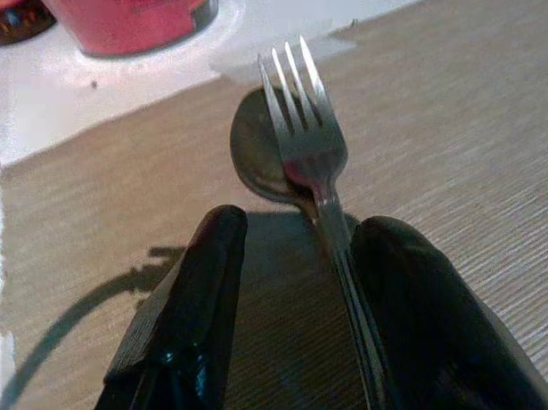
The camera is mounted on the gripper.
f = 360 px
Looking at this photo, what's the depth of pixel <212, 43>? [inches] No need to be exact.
about 9 inches
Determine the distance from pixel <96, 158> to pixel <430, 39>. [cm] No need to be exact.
about 18 centimeters
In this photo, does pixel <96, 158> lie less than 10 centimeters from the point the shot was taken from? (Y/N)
N
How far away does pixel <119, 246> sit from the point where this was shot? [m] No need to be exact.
about 0.13 meters
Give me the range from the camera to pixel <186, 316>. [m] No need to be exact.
about 0.06 meters
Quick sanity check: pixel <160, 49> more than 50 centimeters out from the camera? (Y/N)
N
